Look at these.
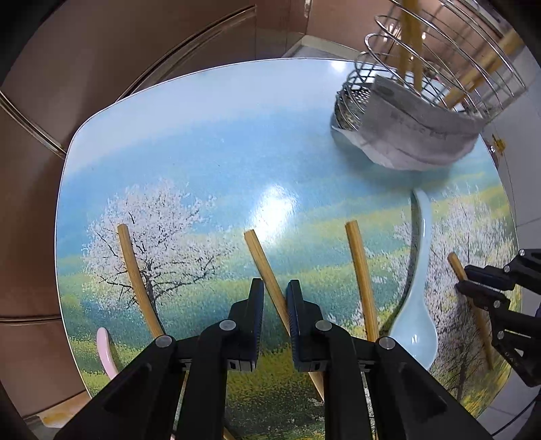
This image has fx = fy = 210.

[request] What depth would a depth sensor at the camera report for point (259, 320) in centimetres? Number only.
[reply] 8.8
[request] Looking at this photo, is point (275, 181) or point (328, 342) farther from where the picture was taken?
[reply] point (275, 181)
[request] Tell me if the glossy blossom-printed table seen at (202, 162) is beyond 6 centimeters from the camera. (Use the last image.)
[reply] Yep
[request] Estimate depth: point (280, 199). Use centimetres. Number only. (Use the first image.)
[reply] 13.9
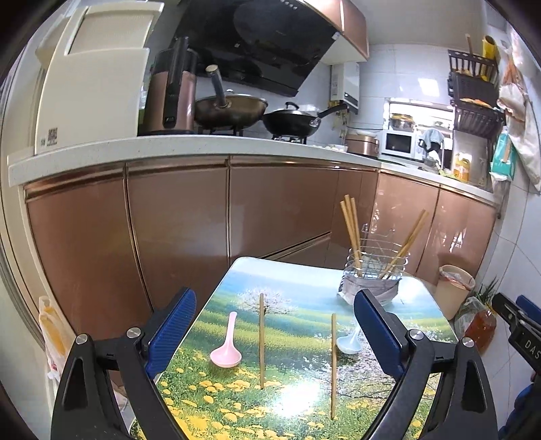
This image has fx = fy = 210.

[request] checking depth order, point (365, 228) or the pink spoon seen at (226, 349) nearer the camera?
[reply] pink spoon seen at (226, 349)
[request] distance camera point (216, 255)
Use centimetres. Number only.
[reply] 56.7
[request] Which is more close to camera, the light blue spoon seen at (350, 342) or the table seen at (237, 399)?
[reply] table
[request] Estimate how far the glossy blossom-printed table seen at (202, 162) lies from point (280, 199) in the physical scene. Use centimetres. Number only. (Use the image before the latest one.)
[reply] 6.4
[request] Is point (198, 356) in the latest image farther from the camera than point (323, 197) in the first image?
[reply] Yep
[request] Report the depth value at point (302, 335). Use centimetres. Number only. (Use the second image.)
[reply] 35.9
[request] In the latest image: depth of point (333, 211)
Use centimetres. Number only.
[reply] 94.8
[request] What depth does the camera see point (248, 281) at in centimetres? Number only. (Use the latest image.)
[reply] 51.3
